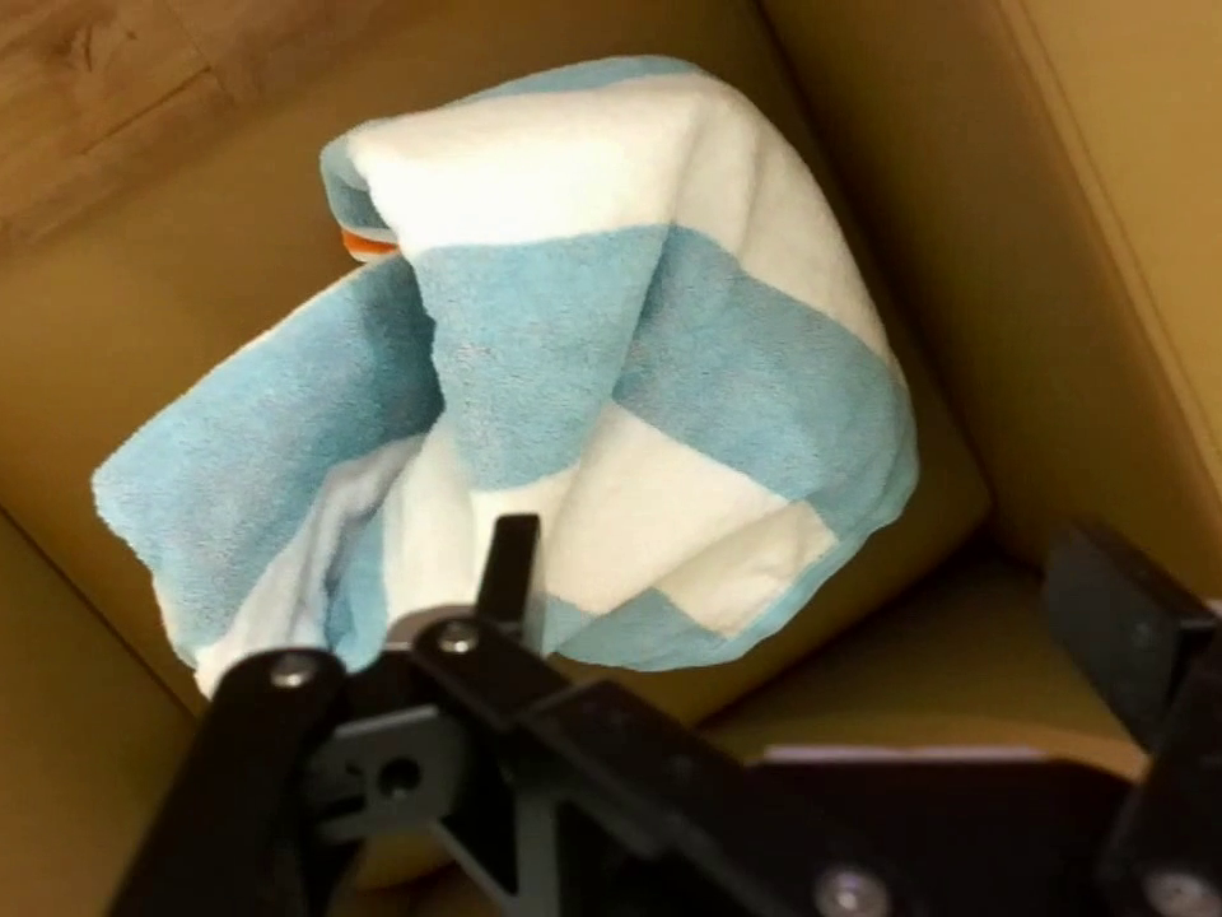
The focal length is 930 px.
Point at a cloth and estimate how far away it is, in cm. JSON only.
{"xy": [532, 357], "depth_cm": 37.3}
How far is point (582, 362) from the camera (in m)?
0.389
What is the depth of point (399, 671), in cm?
11.5
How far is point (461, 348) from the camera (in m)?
0.362
